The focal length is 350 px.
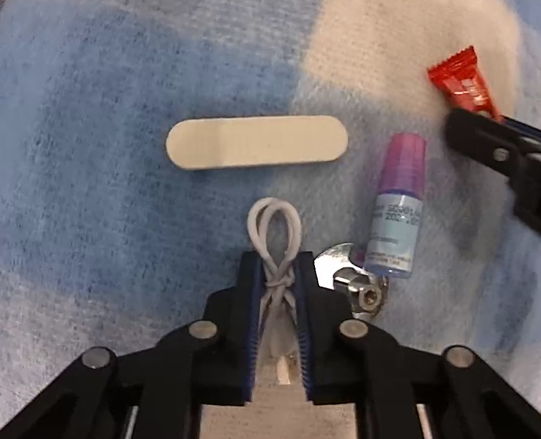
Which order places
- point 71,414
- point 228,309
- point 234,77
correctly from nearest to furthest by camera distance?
point 71,414, point 228,309, point 234,77

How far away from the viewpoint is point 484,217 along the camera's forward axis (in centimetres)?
14.8

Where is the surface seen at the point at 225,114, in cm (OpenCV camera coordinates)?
(-1.6, -3.6, 11.7)

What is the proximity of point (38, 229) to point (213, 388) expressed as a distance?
0.085 m

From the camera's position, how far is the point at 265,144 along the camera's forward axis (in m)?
0.113

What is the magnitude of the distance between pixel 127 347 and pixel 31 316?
40 mm

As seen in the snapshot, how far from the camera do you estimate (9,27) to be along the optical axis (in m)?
0.094

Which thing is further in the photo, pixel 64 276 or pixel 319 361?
pixel 64 276

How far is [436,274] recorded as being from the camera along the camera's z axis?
0.144m

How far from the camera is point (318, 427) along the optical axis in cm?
13.7

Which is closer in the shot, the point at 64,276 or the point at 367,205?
the point at 64,276

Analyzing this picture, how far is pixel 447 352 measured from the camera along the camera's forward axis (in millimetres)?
70

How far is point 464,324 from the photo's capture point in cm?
15.1

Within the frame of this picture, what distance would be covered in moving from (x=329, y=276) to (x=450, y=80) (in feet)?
0.322

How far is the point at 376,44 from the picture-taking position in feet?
0.420

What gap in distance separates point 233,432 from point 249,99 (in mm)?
135

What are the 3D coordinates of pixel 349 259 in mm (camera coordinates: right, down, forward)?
(30, 16, 131)

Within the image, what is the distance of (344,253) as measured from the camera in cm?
13.1

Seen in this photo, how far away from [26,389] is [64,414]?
3.35 inches

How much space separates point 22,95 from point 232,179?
0.087 m

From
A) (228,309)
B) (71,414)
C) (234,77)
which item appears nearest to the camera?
(71,414)

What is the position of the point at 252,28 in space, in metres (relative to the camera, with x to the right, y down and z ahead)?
(-0.007, -0.071, 0.116)

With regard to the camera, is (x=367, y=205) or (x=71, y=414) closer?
(x=71, y=414)
